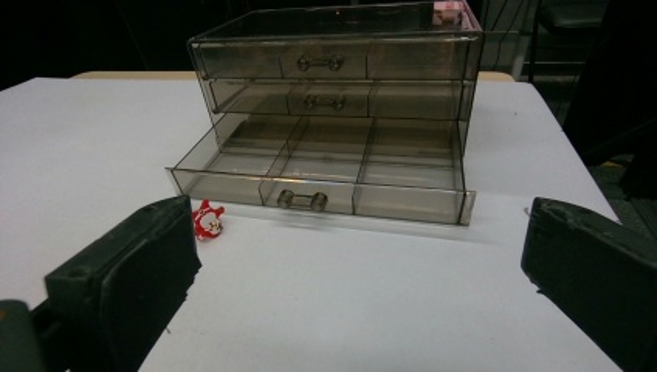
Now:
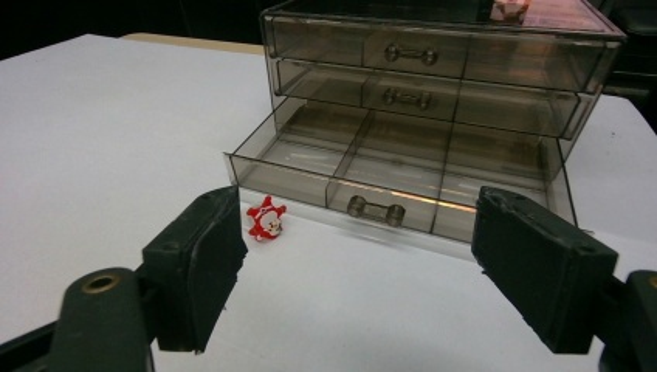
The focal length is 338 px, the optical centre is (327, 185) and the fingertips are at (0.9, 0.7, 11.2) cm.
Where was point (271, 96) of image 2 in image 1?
[210, 114]
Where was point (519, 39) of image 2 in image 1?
[405, 41]
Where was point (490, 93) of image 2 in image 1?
[393, 89]
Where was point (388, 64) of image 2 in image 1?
[302, 73]
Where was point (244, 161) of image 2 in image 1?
[187, 174]
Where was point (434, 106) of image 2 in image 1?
[348, 105]
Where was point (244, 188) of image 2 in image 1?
[192, 198]
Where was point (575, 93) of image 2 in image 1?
[461, 81]
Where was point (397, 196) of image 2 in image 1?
[319, 184]
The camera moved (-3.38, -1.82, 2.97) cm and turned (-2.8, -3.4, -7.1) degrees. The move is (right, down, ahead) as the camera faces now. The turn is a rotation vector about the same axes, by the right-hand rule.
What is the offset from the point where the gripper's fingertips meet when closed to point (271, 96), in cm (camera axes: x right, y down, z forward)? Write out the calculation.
Match in image 1: (210, 114)
Lens distortion: small
With the camera's turn undone = (210, 114) rotated by (2.8, 3.4, 7.1) degrees = (241, 85)
Parallax in x = 241 - 271 = -30 px
Pixels from centre = 241 - 327 = -86 px
Depth = (focal length × move right - pixels from centre × move ahead) / parallax = (338 × (-3.38) - (-86) × 2.97) / (-30) = (-1142.44 - (-255.42)) / (-30) = -887.02 / (-30) = 29.6 cm
Right of the camera = (x - centre x) × depth / focal length = (271 - 327) × 29.6 / 338 = -4.9 cm
Down from the camera = (y - centre y) × depth / focal length = (96 - 185) × 29.6 / 338 = -7.8 cm
Offset = (right, down, depth) - fingertips = (-4.9, -7.8, 29.6) - (0.9, 0.7, 11.2) = (-5.8, -8.5, 18.4) cm
Between the fingers? no
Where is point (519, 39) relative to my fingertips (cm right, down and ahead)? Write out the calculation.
Match in image 1: (405, 41)
Lens distortion: small
With the camera's turn undone = (405, 41) rotated by (2.8, 3.4, 7.1) degrees = (447, 31)
Parallax in x = 447 - 519 = -72 px
Pixels from centre = 447 - 327 = 120 px
Depth = (focal length × move right - pixels from centre × move ahead) / parallax = (338 × (-3.38) - 120 × 2.97) / (-72) = (-1142.44 - 356.4) / (-72) = -1498.84 / (-72) = 20.8 cm
Right of the camera = (x - centre x) × depth / focal length = (519 - 327) × 20.8 / 338 = 11.8 cm
Down from the camera = (y - centre y) × depth / focal length = (39 - 185) × 20.8 / 338 = -9.0 cm
Offset = (right, down, depth) - fingertips = (11.8, -9.0, 20.8) - (0.9, 0.7, 11.2) = (10.9, -9.7, 9.6) cm
Between the fingers? no
